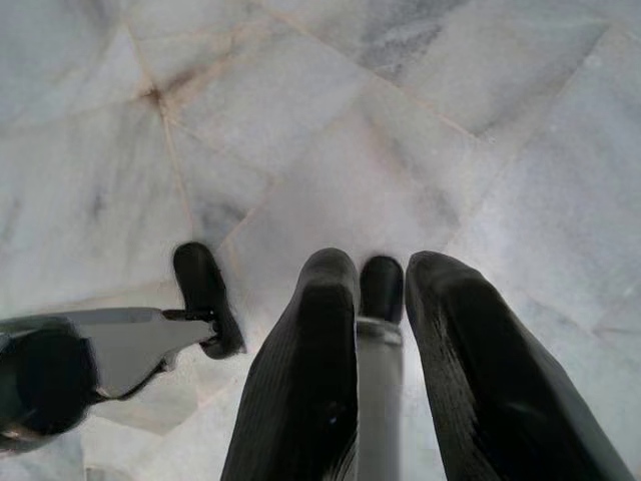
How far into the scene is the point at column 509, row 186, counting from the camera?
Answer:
24.7 in
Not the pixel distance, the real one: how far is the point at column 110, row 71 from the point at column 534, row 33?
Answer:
27.8 in
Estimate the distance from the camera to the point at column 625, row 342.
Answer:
24.1 in
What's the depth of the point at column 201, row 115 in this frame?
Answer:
26.9 in
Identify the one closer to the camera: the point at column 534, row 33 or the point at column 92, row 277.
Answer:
The point at column 534, row 33
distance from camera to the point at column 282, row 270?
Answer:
26.3 in
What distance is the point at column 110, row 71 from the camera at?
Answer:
27.8 in
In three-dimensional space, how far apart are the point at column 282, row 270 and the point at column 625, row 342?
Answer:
21.4 in
